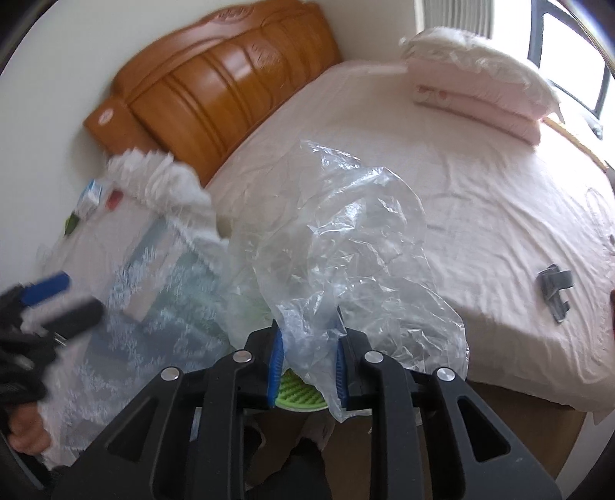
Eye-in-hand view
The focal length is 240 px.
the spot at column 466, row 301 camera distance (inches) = 16.4
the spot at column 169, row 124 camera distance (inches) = 23.5
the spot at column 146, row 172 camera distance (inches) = 13.6
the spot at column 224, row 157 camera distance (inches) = 33.0
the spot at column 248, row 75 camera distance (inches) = 29.7
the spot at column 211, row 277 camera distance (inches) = 16.2
